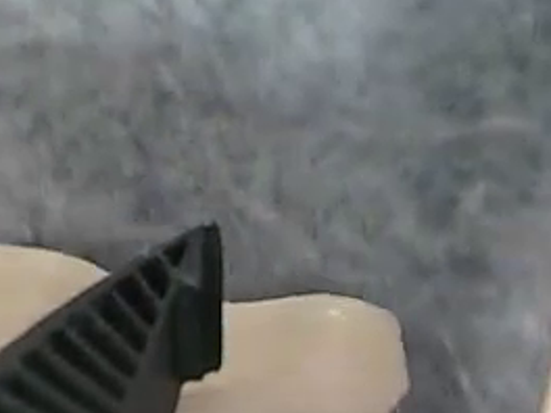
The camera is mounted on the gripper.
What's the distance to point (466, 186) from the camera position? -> 7.0 inches
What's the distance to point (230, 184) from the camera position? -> 7.3 inches
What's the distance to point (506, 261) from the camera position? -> 7.0 inches
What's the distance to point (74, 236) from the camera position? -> 7.5 inches
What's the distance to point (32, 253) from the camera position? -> 7.5 inches
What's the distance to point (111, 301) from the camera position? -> 4.5 inches
